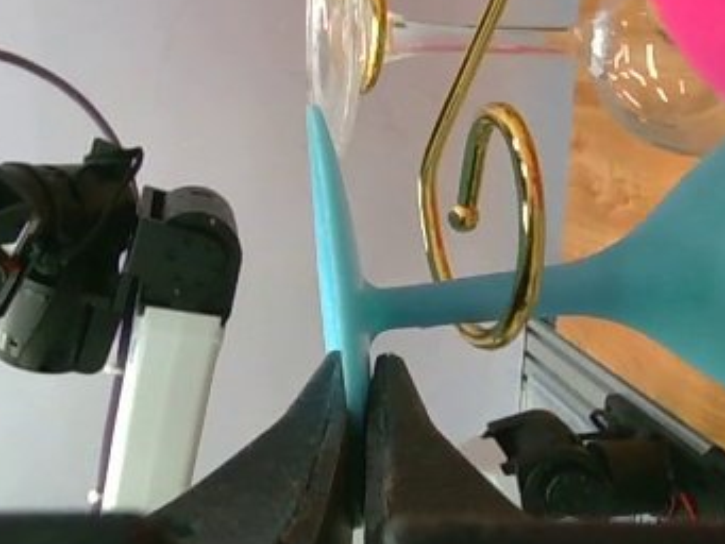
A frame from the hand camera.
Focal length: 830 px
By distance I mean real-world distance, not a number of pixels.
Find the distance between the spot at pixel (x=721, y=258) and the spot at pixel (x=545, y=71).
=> 79.1cm.
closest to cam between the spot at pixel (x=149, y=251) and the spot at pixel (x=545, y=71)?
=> The spot at pixel (x=149, y=251).
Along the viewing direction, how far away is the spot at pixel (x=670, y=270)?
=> 14.0cm.
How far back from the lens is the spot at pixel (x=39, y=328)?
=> 48.8cm.
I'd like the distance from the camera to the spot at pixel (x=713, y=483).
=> 60.2cm.
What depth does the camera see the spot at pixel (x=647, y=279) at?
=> 14.0cm.
